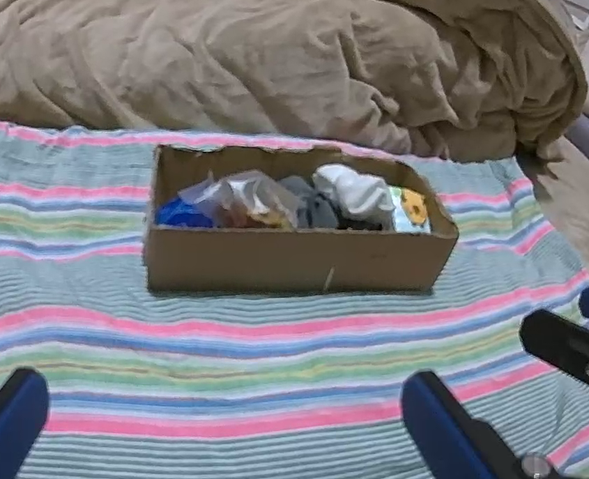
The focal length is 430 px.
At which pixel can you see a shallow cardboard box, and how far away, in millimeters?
(298, 261), 325 millimeters

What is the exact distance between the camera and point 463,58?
0.561 metres

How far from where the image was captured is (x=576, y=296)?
443mm

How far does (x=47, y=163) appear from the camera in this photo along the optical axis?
400 mm

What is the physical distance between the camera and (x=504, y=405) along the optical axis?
0.313m

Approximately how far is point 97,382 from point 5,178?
268 mm

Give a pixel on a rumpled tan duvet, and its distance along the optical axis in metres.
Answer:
(225,42), 0.504 metres

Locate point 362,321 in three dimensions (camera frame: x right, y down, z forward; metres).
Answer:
(0.056, 0.066, 0.343)

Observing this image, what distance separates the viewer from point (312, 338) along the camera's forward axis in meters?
0.319

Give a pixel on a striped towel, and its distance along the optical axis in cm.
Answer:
(211, 362), 27.8 cm

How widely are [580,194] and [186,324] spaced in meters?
0.943

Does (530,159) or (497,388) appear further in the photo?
(530,159)

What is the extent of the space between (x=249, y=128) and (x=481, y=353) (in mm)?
373

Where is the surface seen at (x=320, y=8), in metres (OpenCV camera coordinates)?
(0.047, -0.317, 0.529)

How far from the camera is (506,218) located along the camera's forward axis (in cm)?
55.3

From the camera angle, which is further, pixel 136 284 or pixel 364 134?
pixel 364 134

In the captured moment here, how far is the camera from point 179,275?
12.33 inches

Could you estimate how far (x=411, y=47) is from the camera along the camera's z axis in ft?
1.753

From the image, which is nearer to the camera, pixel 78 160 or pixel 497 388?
pixel 497 388

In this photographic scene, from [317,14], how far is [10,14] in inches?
17.38
